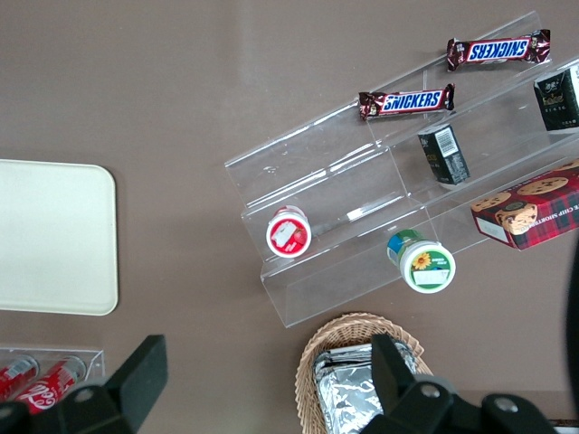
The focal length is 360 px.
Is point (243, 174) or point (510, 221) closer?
point (510, 221)

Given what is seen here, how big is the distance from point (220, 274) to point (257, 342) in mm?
137

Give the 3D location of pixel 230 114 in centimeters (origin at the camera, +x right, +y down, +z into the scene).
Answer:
(-10.1, -15.5, 55.7)

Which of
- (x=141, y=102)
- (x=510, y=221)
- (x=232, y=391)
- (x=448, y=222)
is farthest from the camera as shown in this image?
(x=232, y=391)

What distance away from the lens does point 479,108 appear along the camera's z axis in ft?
1.783

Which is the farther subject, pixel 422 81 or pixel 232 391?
pixel 232 391

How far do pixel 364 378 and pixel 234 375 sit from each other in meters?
0.234

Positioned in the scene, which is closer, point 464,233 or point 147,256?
point 464,233

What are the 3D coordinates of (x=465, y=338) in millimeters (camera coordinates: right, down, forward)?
(293, 214, 620)

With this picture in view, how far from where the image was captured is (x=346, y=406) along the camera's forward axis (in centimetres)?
53.0

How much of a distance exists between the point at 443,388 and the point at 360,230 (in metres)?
0.474

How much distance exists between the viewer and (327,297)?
1.856 ft

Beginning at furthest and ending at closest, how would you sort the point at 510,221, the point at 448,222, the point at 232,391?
the point at 232,391 → the point at 448,222 → the point at 510,221

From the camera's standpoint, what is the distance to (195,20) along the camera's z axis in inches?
21.07

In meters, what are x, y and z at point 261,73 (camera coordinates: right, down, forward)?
(-0.052, -0.214, 0.547)

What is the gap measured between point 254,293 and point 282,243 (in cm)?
23.1

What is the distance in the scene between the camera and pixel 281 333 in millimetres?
622

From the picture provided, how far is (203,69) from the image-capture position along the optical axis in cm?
54.7

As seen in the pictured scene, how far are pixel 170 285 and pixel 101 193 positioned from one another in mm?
186

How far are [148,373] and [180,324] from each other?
53.7cm

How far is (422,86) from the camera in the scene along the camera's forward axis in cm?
54.3

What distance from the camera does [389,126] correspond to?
54.9cm

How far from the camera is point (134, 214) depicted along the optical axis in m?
0.590
